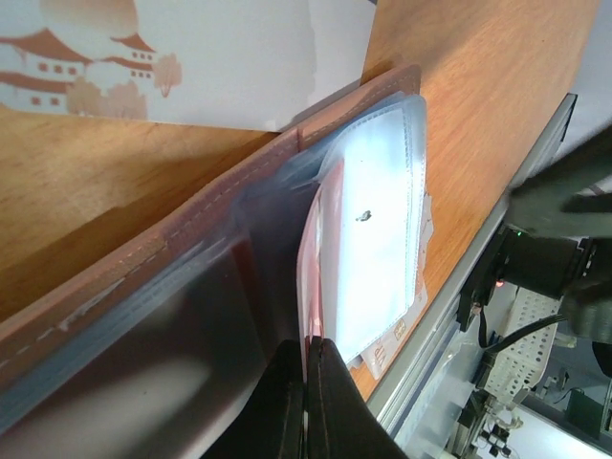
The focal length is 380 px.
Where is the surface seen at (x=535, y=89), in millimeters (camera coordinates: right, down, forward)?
(194, -115, 309)

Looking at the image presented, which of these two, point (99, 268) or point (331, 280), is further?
point (331, 280)

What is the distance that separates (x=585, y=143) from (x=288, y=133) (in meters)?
0.082

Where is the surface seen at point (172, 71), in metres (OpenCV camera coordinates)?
(-0.022, -0.027, 0.064)

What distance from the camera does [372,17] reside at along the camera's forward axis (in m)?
0.103

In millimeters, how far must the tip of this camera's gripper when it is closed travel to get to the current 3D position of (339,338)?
41

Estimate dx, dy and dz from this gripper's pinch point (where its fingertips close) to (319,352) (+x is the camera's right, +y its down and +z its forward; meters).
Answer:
(0.003, -0.006, -0.013)

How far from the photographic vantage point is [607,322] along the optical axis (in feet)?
0.273

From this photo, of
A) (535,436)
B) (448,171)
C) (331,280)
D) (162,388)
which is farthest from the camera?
(535,436)

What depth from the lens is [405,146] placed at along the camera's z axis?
11.7 centimetres

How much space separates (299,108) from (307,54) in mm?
13

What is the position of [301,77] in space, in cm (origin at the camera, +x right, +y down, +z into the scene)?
(0.0, -3.5, 8.9)

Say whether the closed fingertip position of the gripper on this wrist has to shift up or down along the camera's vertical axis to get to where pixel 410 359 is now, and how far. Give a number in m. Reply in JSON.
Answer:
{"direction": "down", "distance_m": 0.063}

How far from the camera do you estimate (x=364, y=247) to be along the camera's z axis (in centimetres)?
12.3

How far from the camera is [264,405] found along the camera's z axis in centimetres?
6.2

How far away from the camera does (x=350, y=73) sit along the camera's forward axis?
0.339 feet

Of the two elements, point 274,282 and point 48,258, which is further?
point 274,282

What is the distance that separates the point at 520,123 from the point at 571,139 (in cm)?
37.5

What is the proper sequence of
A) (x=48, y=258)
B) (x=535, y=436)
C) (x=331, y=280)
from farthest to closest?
(x=535, y=436) > (x=331, y=280) > (x=48, y=258)

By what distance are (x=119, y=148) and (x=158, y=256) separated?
0.020 meters

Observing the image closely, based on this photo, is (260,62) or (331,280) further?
(331,280)

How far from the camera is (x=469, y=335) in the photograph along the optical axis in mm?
433

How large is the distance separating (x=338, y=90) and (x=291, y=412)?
8.0 cm

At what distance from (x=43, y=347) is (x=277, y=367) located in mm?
41

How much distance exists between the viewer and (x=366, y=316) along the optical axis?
0.142m

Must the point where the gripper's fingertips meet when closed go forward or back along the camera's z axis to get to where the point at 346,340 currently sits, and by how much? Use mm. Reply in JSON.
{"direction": "forward", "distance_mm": 43}

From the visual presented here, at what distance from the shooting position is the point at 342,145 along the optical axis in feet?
0.326
